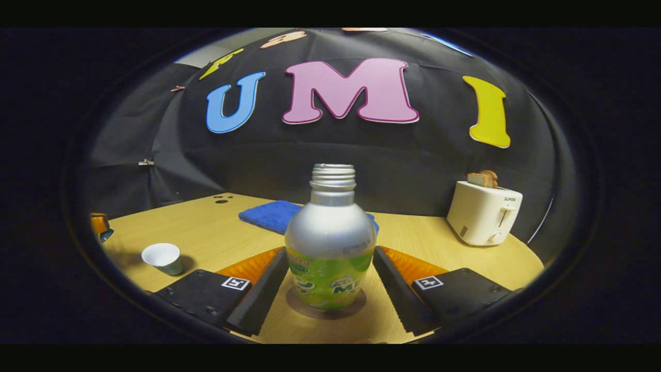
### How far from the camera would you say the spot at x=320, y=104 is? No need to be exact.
13 inches

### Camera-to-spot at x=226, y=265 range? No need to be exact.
7 inches

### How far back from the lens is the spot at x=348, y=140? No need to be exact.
15 inches

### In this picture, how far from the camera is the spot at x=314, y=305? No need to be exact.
5 inches

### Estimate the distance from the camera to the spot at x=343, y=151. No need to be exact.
15 inches

